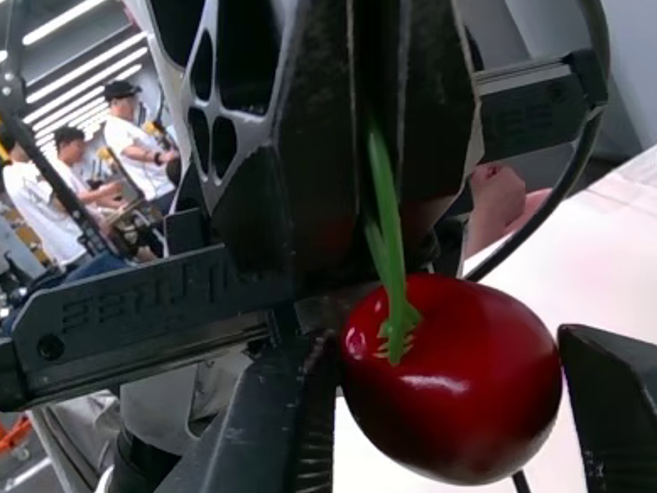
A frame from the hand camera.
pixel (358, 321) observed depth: 9 cm
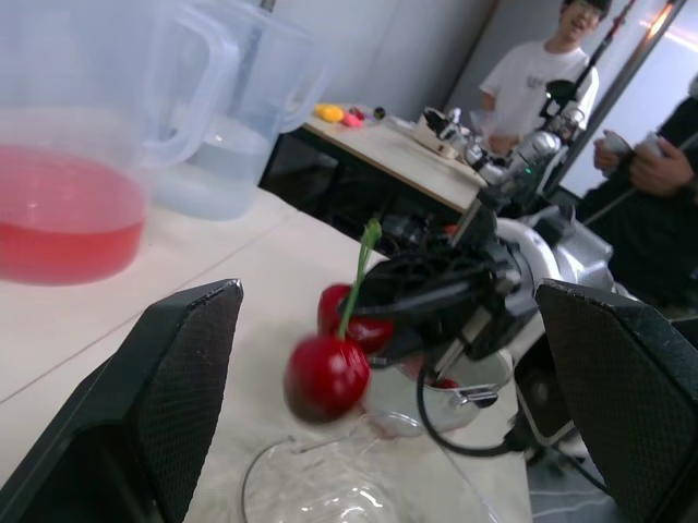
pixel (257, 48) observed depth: 48 cm
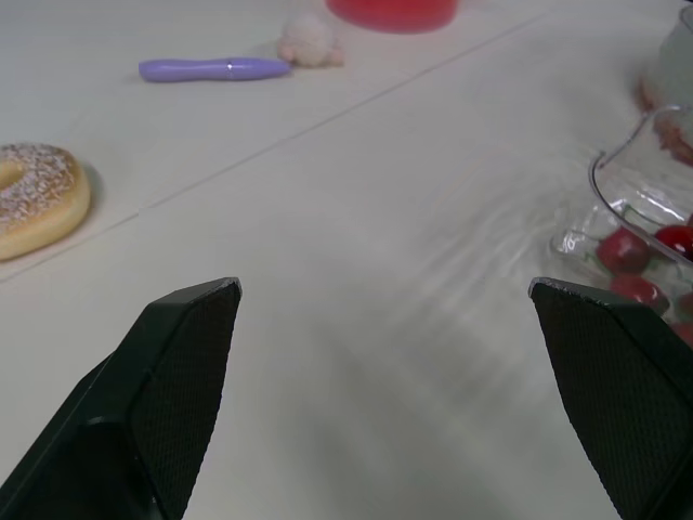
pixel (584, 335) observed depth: 8 cm
